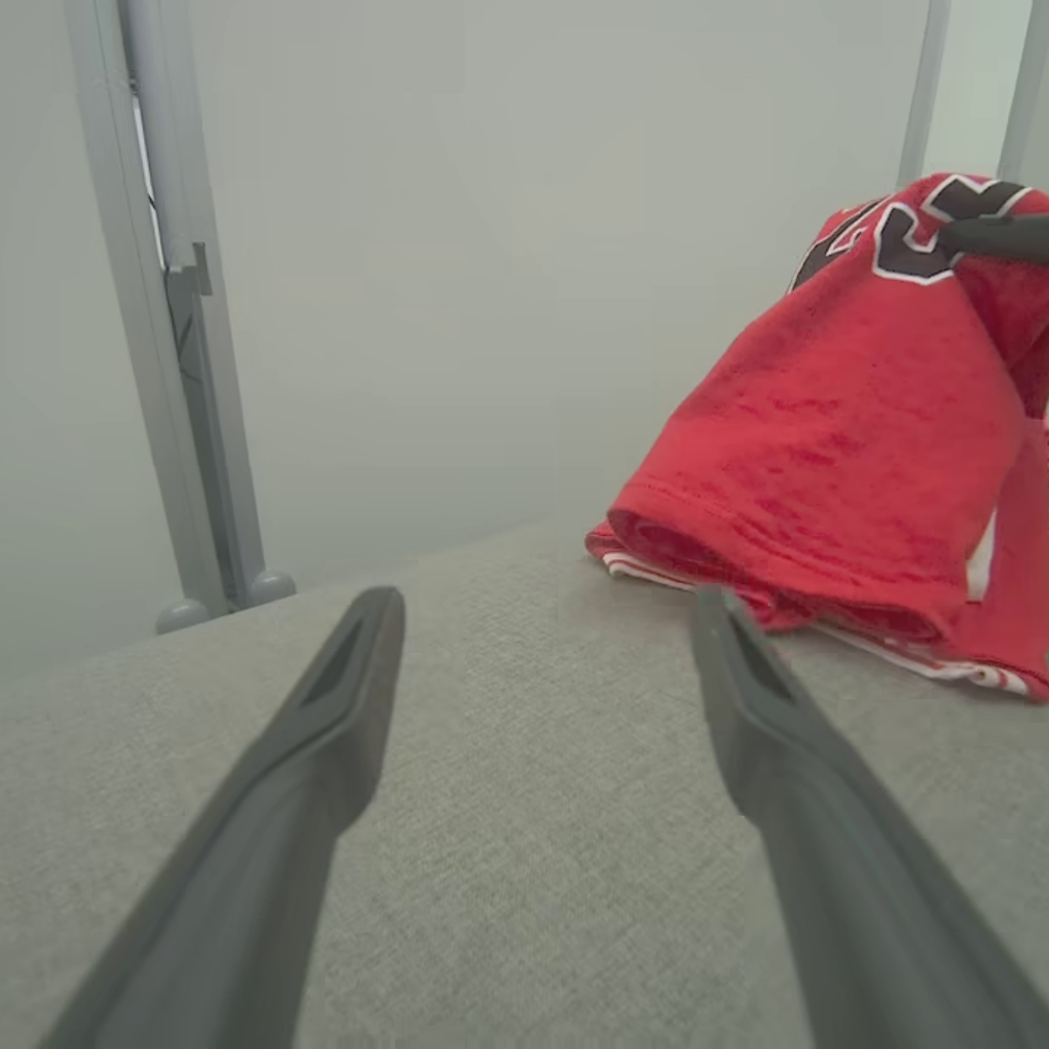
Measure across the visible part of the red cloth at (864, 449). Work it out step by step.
True size ~ 19.7 cm
Edges: (819, 622), (936, 176)
Apparent size = sqrt((936 - 819)**2 + (622 - 176)**2) = 461 px
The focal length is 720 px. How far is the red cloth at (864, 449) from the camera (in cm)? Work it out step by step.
Depth = focal length * true size / apparent size = 720 * 19.7 / 461 = 30.8 cm
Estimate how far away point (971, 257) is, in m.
0.29
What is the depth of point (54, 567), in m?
0.46
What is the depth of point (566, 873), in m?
0.18
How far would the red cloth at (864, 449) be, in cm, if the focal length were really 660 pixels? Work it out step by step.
Depth = focal length * true size / apparent size = 660 * 19.7 / 461 = 28.2 cm
